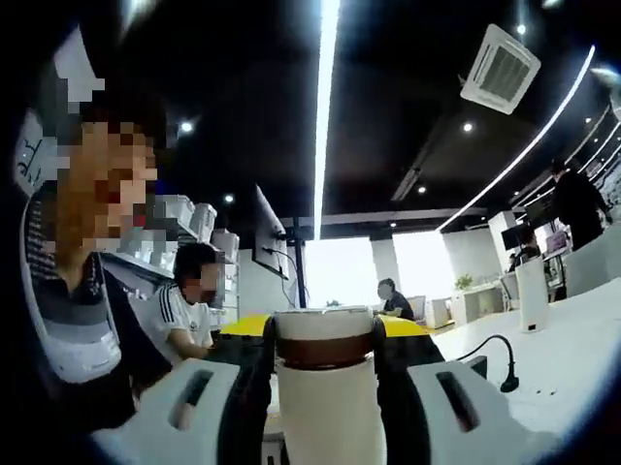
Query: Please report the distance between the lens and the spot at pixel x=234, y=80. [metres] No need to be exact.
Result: Approx. 1.58 metres
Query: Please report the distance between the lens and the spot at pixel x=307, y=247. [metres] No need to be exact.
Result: Approx. 4.73 metres
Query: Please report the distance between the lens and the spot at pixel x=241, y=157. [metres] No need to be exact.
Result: Approx. 2.61 metres
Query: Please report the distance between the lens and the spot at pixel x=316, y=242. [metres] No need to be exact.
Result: Approx. 4.79 metres
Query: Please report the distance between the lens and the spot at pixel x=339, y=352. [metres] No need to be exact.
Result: Approx. 0.09 metres
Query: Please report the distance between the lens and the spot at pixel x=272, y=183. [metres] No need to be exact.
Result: Approx. 3.18 metres
